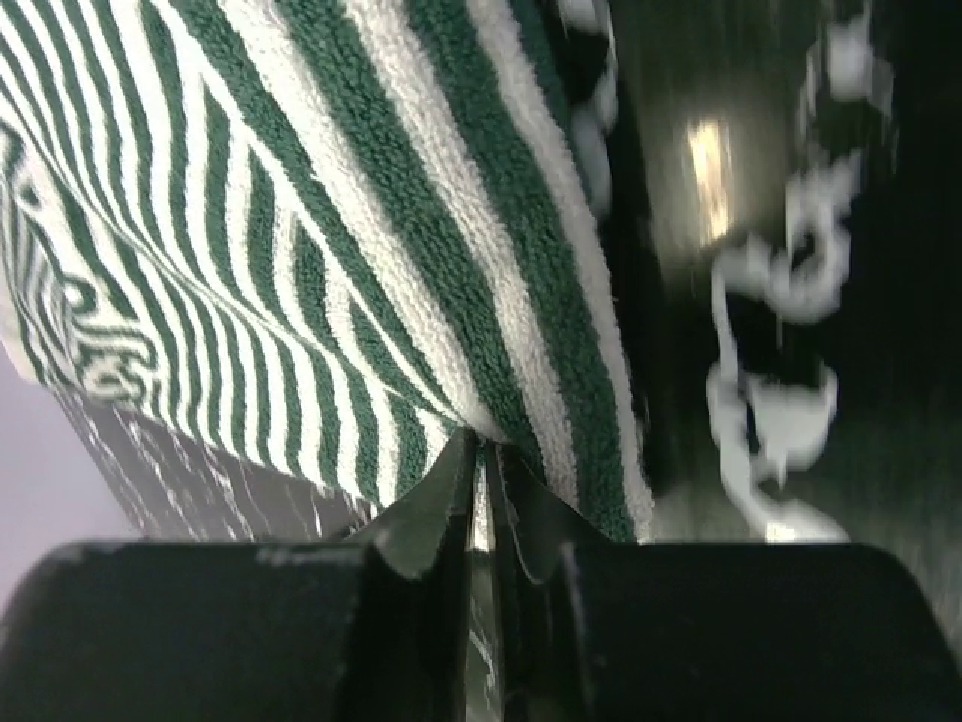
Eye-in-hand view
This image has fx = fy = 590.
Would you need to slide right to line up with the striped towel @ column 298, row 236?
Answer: no
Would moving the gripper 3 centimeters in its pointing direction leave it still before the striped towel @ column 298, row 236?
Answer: yes
